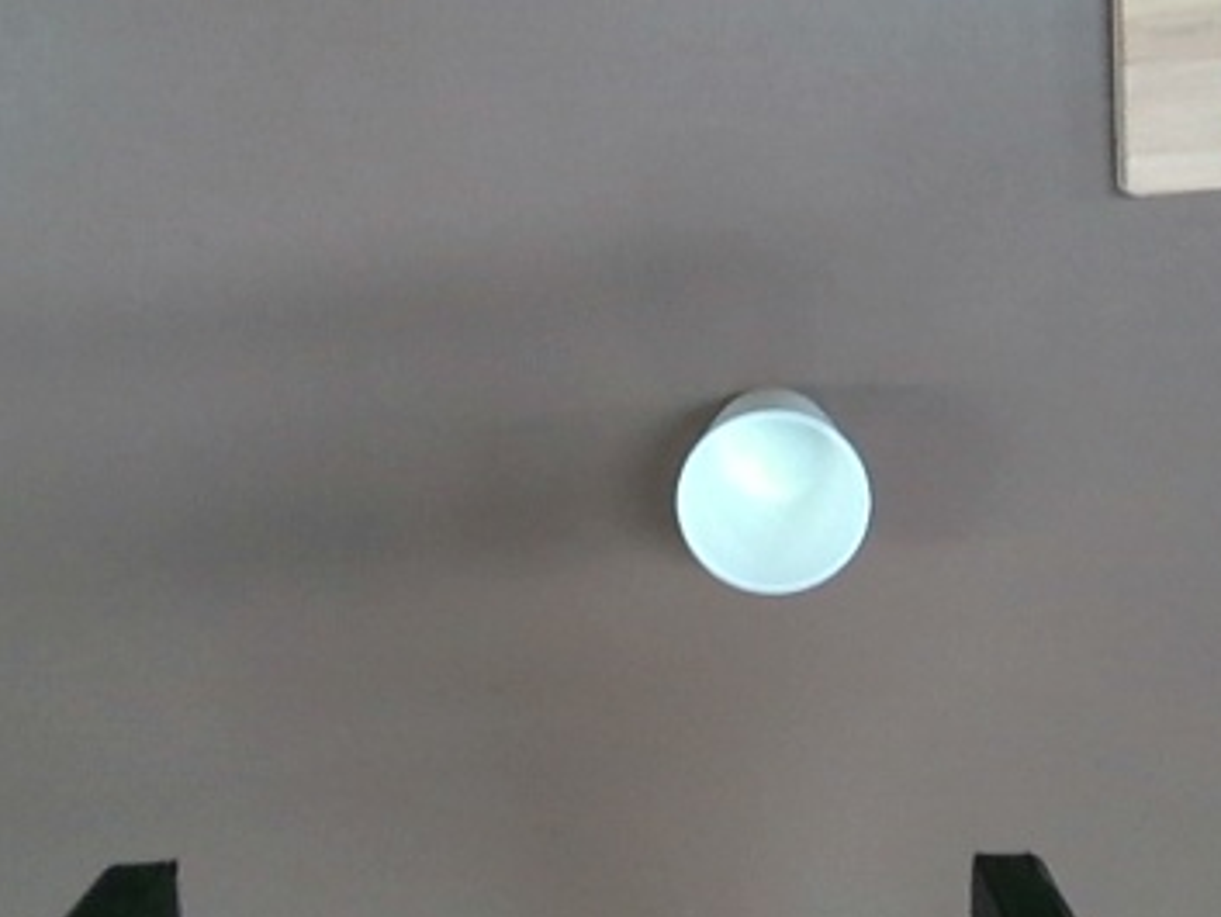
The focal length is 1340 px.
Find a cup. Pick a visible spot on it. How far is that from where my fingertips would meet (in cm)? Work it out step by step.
Where the fingertips would meet: at (576, 877), depth: about 16.4 cm
Cup: at (776, 489), depth: about 56.3 cm
Ahead = object depth - fingertip depth = 56.3 - 16.4 = 39.9 cm
Right of the fingertips: about 5.8 cm
Down from the fingertips: about -1.8 cm
Straight-line distance = sqrt(ahead^2 + right^2 + down^2) = sqrt(39.9^2 + 5.8^2 + (-1.8)^2) = 40.4 cm
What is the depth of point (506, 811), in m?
0.665
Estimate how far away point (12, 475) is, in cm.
64.1
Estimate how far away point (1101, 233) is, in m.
0.579
